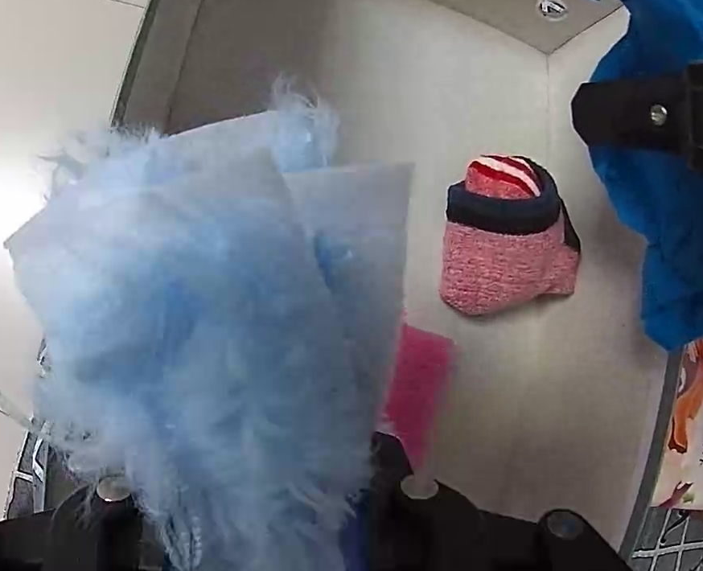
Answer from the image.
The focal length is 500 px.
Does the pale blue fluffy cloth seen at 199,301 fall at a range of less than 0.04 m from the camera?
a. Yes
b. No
b
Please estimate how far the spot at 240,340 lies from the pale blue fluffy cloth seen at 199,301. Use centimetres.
0.8 cm.
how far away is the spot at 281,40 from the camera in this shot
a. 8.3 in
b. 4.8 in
a
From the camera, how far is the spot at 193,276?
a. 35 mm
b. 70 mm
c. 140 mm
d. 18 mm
b
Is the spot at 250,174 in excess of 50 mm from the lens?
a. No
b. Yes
b
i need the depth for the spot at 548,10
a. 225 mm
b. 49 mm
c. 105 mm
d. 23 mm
a
